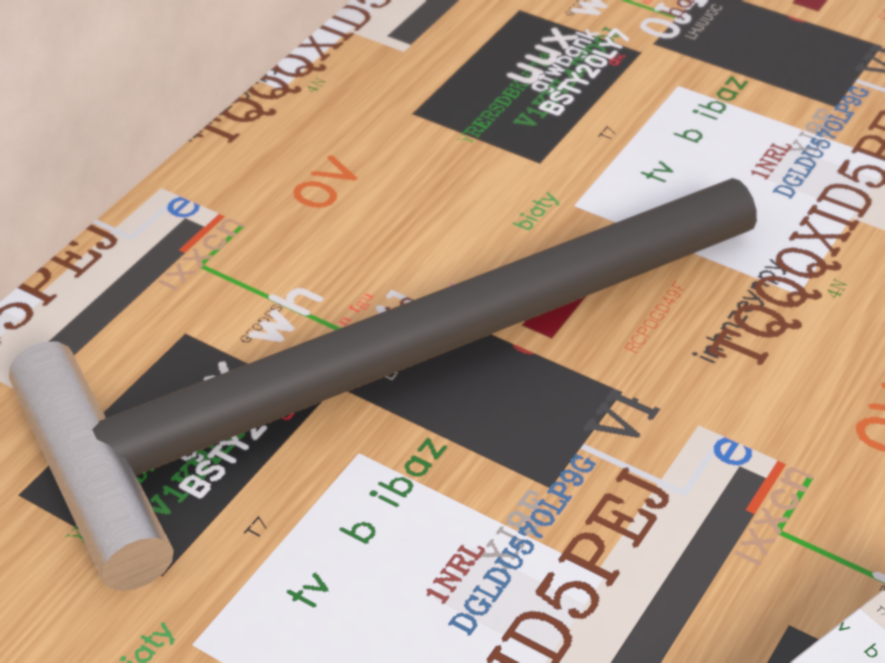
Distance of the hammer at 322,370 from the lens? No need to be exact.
about 63 cm
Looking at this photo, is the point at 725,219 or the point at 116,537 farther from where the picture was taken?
the point at 725,219
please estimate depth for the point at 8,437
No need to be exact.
about 63 cm
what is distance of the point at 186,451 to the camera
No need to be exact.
about 61 cm
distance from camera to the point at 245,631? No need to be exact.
about 57 cm
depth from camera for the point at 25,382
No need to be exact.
about 62 cm
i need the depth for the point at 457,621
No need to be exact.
about 57 cm
